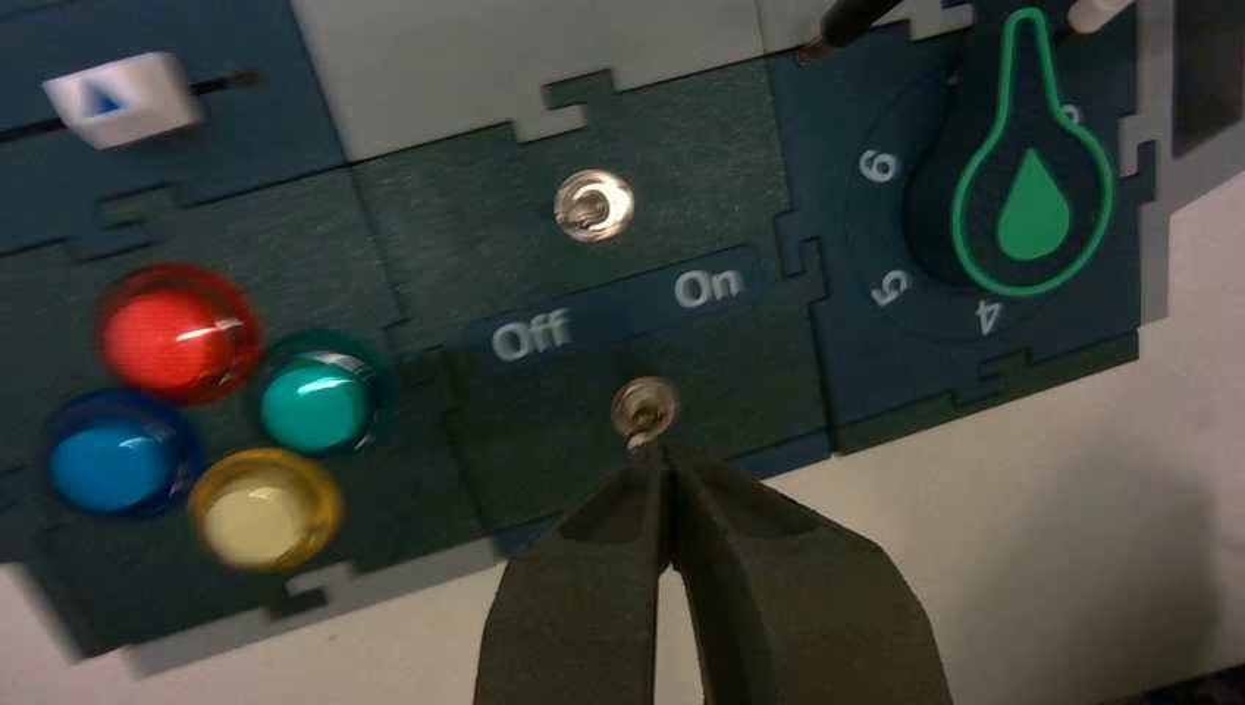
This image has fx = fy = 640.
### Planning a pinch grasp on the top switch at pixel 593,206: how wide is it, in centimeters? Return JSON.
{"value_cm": 1.9}

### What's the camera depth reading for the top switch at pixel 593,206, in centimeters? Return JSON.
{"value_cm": 14.9}

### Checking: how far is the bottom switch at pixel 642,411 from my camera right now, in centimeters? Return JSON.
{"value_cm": 16.5}

